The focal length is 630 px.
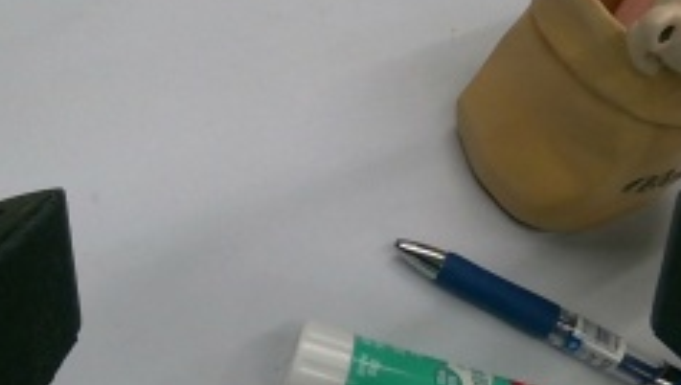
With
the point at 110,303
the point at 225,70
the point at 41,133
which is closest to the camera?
the point at 110,303

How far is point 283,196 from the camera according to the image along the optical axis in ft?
0.680

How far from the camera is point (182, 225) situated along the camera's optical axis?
0.194m

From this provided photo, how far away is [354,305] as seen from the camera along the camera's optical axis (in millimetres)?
191

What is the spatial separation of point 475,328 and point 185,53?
142 mm

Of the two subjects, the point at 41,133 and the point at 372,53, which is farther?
the point at 372,53

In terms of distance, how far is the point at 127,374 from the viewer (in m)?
0.167

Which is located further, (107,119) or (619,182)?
(107,119)

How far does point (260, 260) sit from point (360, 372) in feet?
0.177

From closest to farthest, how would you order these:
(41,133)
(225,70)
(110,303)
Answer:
(110,303), (41,133), (225,70)

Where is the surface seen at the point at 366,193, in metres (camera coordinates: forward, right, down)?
(0.214, 0.009, 0.001)

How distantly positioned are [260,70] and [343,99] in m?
0.033

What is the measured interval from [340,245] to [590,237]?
9.1 centimetres

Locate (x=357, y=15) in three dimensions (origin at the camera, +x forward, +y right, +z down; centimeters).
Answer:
(26.0, 0.7, -7.3)

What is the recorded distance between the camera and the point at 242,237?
7.72 inches

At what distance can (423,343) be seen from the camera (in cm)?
18.9

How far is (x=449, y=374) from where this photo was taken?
16.0cm

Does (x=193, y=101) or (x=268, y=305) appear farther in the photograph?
(x=193, y=101)

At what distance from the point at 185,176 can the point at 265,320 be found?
2.20 inches

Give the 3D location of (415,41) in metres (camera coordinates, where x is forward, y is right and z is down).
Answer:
(0.259, 0.030, -0.062)

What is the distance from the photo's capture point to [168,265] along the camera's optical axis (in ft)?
0.611

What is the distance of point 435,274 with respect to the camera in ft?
0.639

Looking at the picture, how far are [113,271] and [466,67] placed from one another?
0.518ft
